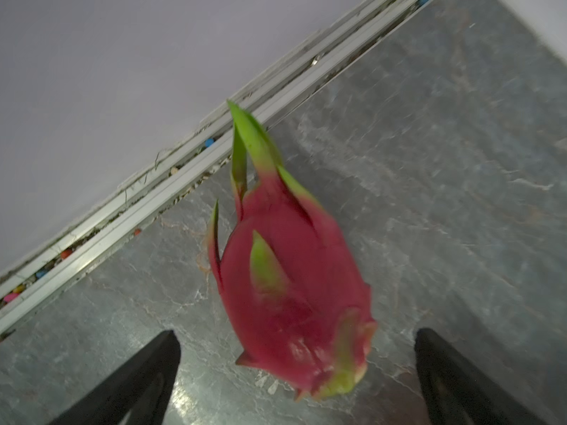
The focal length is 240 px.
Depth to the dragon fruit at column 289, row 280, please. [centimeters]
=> 11.7 centimeters.
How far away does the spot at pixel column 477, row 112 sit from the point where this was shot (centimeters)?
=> 23.4 centimeters.
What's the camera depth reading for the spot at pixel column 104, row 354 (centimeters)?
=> 18.7 centimeters.
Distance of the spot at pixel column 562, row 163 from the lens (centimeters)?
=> 22.8 centimeters.
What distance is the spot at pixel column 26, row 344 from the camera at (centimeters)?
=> 18.7 centimeters.
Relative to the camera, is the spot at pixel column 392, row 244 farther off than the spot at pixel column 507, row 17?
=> Nope.
